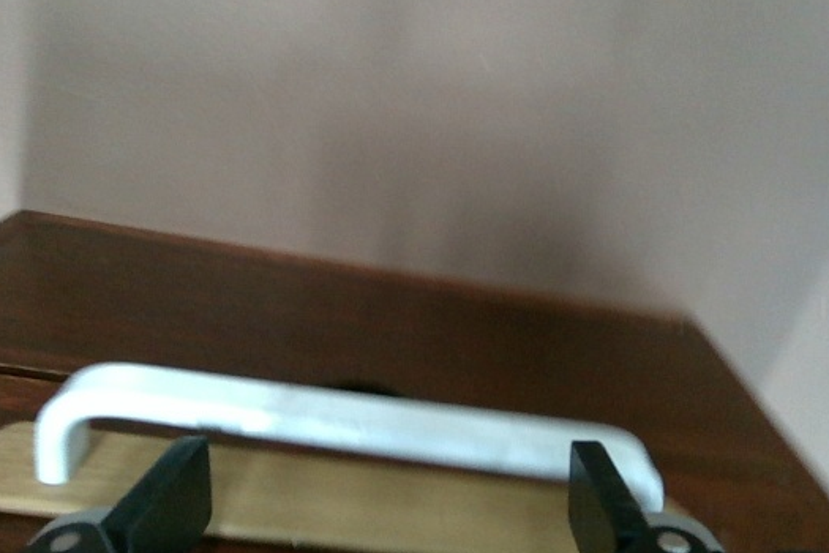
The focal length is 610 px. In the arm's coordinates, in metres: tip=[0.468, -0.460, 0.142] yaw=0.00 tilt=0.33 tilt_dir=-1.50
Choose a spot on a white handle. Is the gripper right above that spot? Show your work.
White handle: pixel (408, 430)
Spot straight below the gripper: (398, 237)
Error right in the picture: about 0.006 m
Error up in the picture: about 0.017 m (as if seen from straight overhead; perspective puts the point's pixel below the landing spot)
Picture right, in the arm's axes = (cos(yaw), sin(yaw)) = (cos(0.00), sin(0.00)) = (1.000, 0.000)
Picture up, in the arm's axes = (-sin(yaw), cos(yaw)) = (0.000, 1.000)
Move = error right * picture right + error up * picture up = 0.006 * (1.000, 0.000) + 0.017 * (0.000, 1.000) = (0.006, 0.017) m
New position = tip + move = (0.468, -0.460) + (0.006, 0.017) = (0.474, -0.443) m
Length of the move = sqrt(0.006^2 + 0.017^2) = 0.018 m
Lined up (within 0.02 m)? 0.018 < 0.02, so yes
